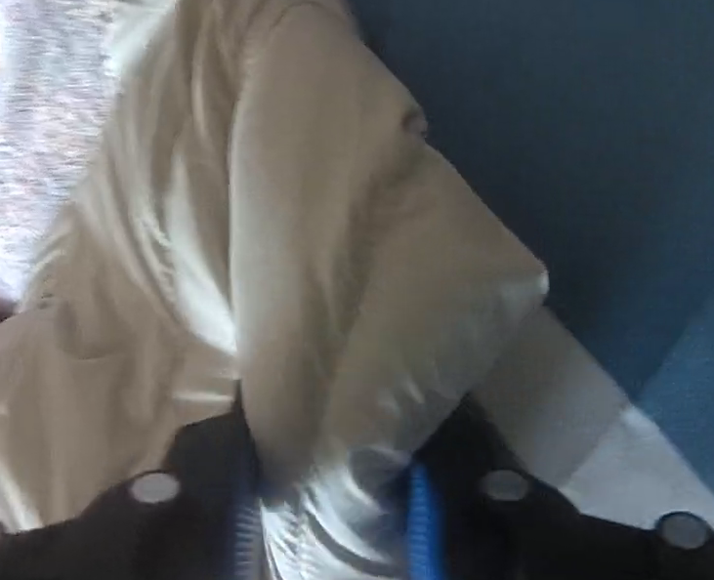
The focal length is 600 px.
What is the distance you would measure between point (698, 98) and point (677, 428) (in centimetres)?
6.6

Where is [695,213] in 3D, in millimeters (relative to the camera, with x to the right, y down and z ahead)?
(66, -13, 103)

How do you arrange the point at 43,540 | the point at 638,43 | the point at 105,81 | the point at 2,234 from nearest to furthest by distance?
the point at 43,540
the point at 638,43
the point at 105,81
the point at 2,234

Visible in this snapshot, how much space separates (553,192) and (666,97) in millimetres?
35

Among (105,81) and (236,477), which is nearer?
(236,477)

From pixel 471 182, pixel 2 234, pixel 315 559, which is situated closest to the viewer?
pixel 315 559

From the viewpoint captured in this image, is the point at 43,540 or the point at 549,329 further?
the point at 549,329

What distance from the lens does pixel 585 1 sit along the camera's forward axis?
13.3 centimetres

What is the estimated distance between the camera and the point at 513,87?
0.148 metres

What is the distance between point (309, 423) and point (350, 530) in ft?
0.064

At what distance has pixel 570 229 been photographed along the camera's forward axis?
0.414 ft

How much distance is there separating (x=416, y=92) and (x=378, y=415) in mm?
119

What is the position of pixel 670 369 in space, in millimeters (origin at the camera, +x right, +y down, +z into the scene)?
(59, 16, 101)

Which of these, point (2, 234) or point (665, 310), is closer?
point (665, 310)

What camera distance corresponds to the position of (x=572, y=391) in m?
0.117

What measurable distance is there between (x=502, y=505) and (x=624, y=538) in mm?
19

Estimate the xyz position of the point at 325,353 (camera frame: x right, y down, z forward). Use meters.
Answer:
(-0.005, 0.011, 0.101)

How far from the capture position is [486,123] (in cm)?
15.3

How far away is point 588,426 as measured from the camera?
11.2 centimetres

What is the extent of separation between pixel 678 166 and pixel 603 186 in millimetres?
18

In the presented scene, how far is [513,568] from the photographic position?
0.233ft

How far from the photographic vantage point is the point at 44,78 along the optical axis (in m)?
0.264

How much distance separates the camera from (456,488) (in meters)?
0.086
